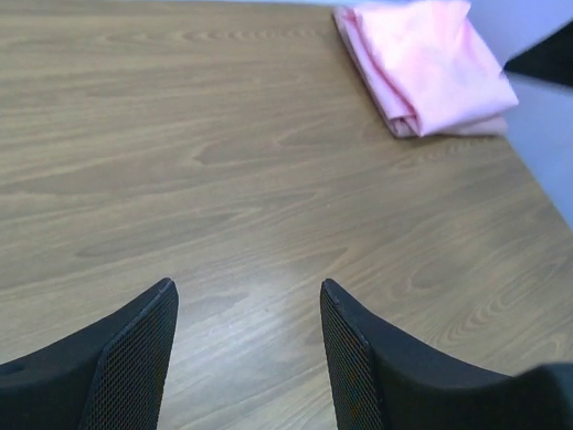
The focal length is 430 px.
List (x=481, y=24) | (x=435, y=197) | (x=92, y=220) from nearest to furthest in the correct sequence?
(x=92, y=220) → (x=435, y=197) → (x=481, y=24)

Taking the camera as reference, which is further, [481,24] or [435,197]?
[481,24]

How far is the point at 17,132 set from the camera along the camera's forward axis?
1.237 ft

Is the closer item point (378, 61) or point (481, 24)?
point (378, 61)

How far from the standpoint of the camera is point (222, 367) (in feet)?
1.169

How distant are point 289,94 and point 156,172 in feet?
0.731

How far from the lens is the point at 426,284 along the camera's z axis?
503 mm

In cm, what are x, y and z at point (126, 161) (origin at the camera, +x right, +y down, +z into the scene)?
(-15.4, -5.1, 41.1)

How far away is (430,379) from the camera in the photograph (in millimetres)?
65

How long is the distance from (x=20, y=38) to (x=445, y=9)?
60.5 centimetres

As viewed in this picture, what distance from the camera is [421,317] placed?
18.73 inches

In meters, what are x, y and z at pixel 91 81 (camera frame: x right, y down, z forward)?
(-0.201, -0.137, 0.438)

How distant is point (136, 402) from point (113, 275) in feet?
0.915

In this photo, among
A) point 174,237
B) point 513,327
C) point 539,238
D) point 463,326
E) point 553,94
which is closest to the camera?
point 174,237

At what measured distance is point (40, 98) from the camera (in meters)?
0.402

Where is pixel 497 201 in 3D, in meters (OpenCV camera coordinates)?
(0.306, -0.019, 0.644)

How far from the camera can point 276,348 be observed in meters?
0.385

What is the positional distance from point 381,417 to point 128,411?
0.184 ft

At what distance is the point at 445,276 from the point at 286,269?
212 mm

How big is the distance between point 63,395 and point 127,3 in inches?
21.75

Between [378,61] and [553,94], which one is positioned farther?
[553,94]

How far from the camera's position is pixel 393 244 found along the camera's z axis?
1.676ft

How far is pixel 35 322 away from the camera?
0.311m
